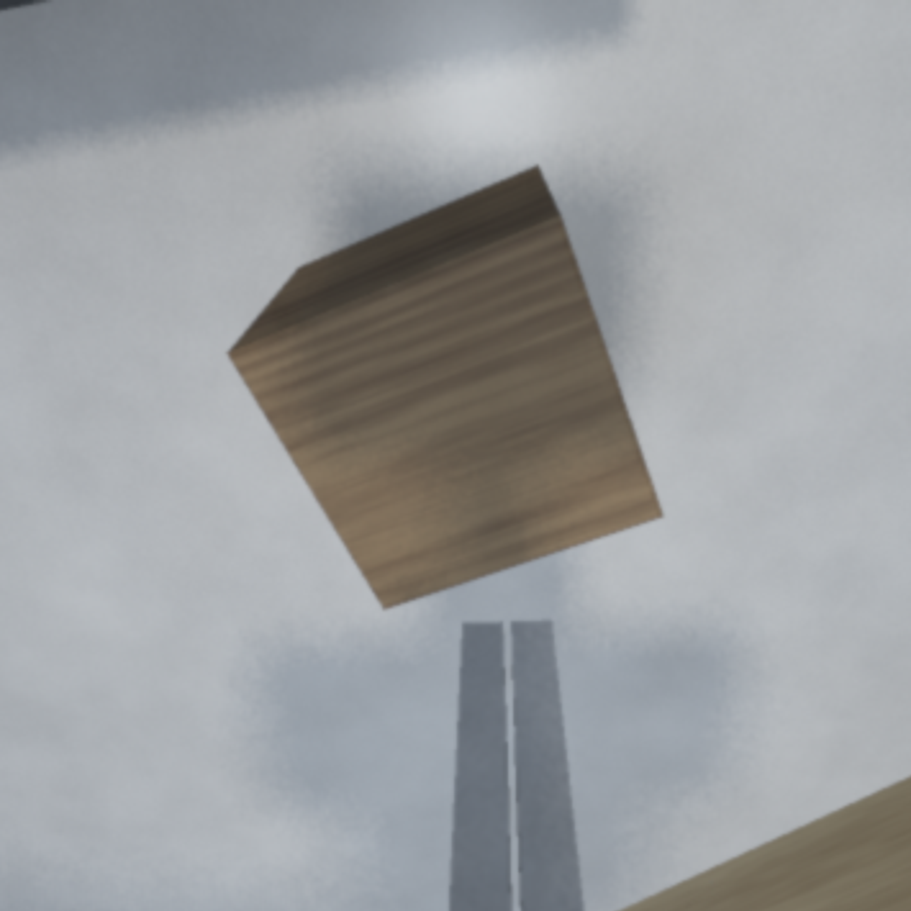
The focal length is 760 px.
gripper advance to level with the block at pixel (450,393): 1.6 inches
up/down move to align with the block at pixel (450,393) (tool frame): 0.6 inches up
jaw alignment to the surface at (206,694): 3.1 inches left, 3.6 inches down
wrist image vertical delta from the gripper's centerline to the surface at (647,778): 5.1 inches down
